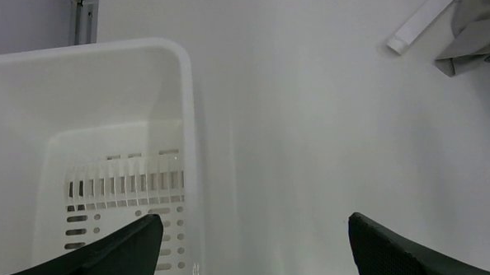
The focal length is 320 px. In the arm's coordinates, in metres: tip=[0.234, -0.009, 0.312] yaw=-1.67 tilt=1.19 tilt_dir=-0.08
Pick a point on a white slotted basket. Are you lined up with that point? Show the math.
White slotted basket: at (184, 106)
Where the gripper would land if lowered vertically: (262, 263)
Error right in the picture ~ -0.072 m
Error up in the picture ~ 0.136 m
Picture right, in the arm's axes = (cos(yaw), sin(yaw)) = (cos(-1.67), sin(-1.67)) = (-0.099, -0.995)
Picture up, in the arm's axes = (-sin(yaw), cos(yaw)) = (0.995, -0.099)
Move = error right * picture right + error up * picture up = -0.072 * (-0.099, -0.995) + 0.136 * (0.995, -0.099) = (0.142, 0.058) m
Target = tip + move = (0.234, -0.009) + (0.142, 0.058) = (0.376, 0.049) m
Length of the move = sqrt(0.142**2 + 0.058**2) = 0.153 m
Lined up (within 0.02 m)? 0.153 >= 0.02, so no
